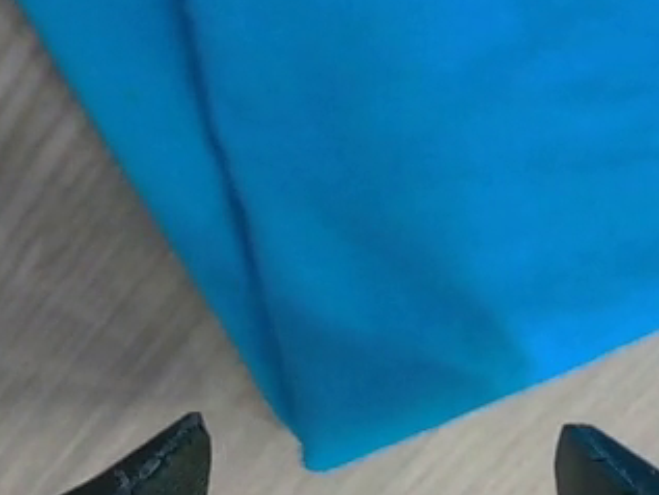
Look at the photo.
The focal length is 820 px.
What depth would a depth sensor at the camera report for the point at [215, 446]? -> 165 millimeters
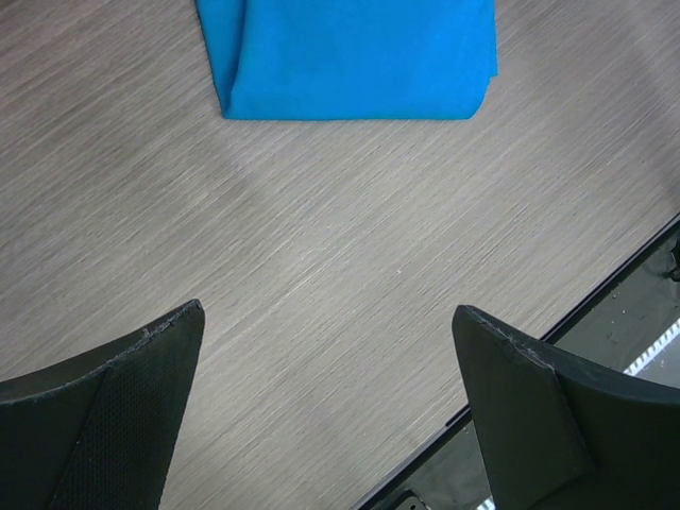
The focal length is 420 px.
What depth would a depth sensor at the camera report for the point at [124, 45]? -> 279 millimeters
